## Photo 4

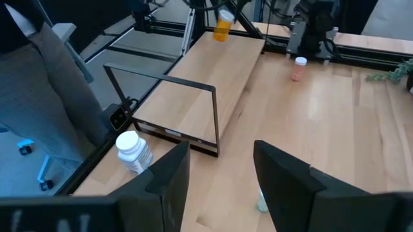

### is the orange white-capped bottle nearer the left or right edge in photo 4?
Right

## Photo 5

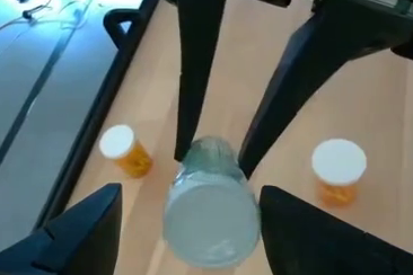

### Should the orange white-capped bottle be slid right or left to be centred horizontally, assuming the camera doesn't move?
Right

